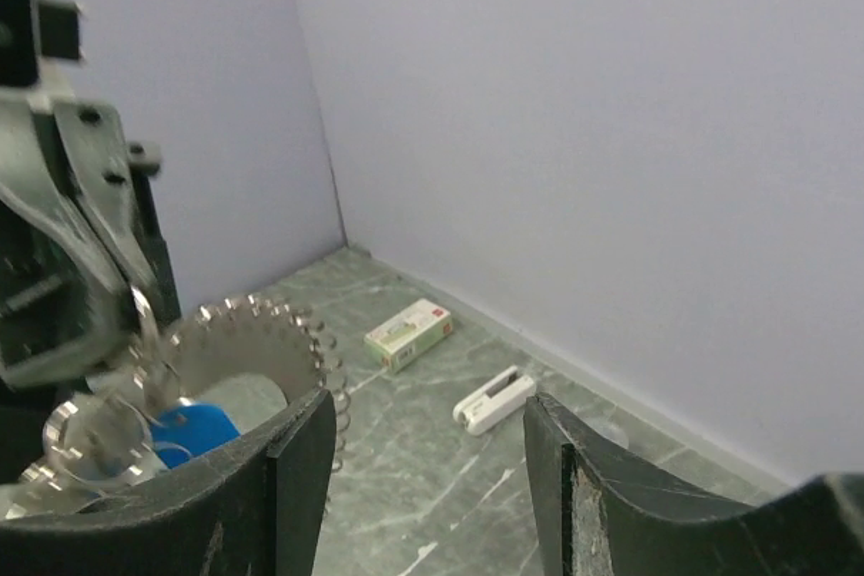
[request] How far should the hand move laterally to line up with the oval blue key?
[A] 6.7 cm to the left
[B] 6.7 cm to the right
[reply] [A] 6.7 cm to the left
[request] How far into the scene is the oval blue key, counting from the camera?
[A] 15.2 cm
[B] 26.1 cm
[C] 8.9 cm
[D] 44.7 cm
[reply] [A] 15.2 cm
